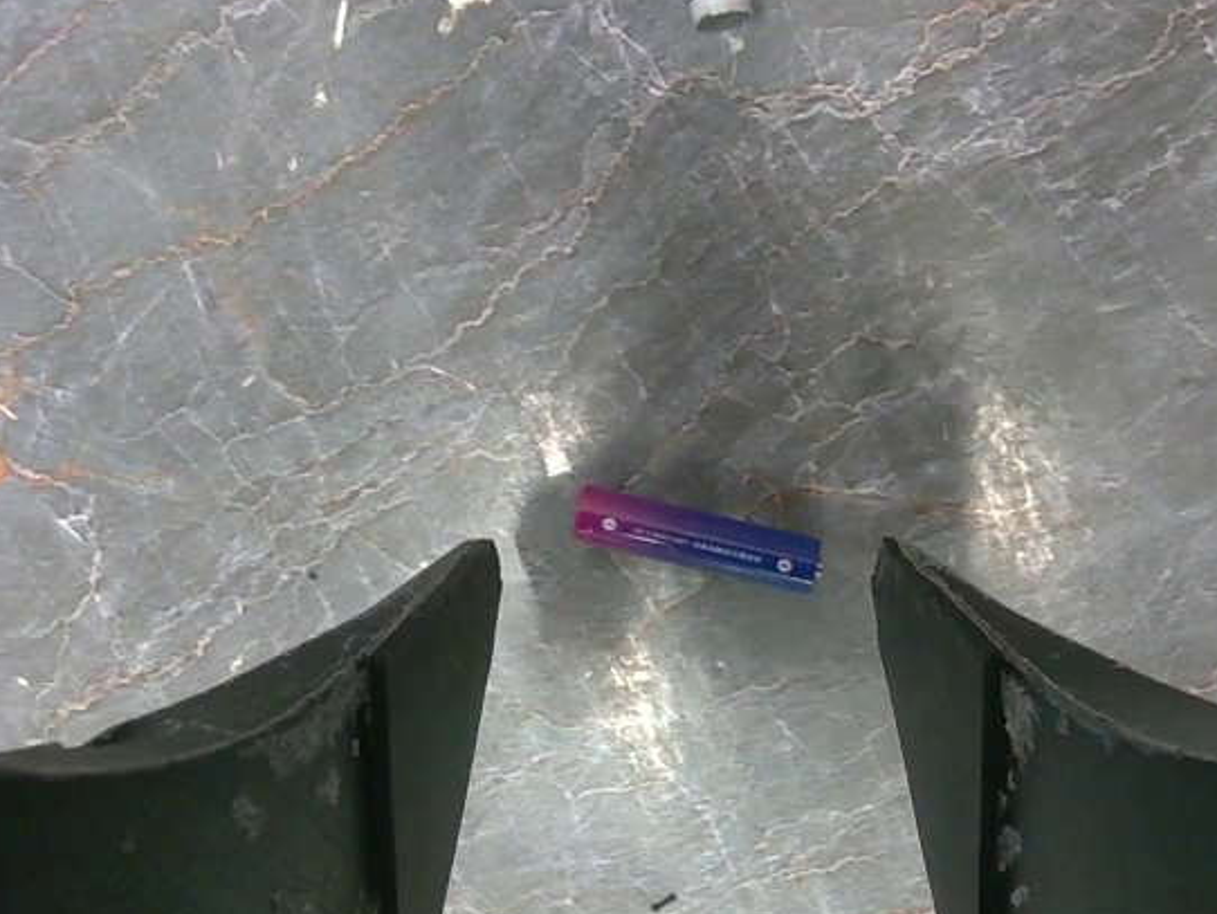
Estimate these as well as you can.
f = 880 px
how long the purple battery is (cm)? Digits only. 4.3
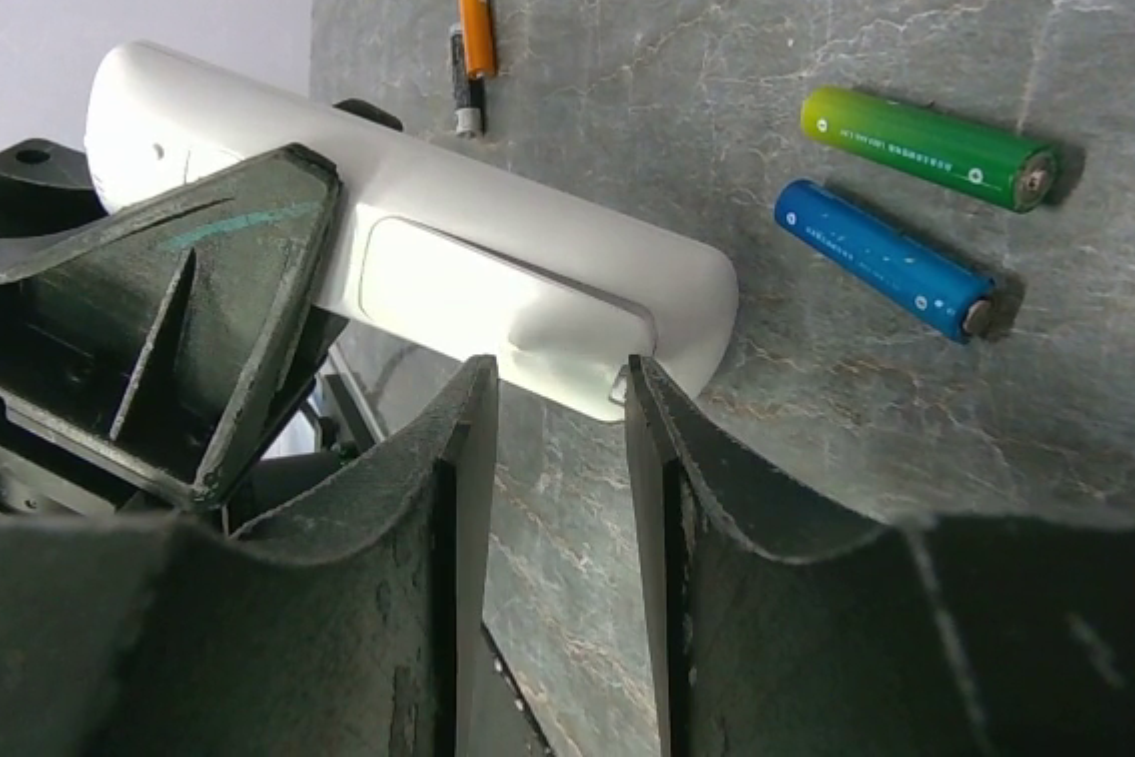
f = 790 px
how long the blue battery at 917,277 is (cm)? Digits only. 4.2
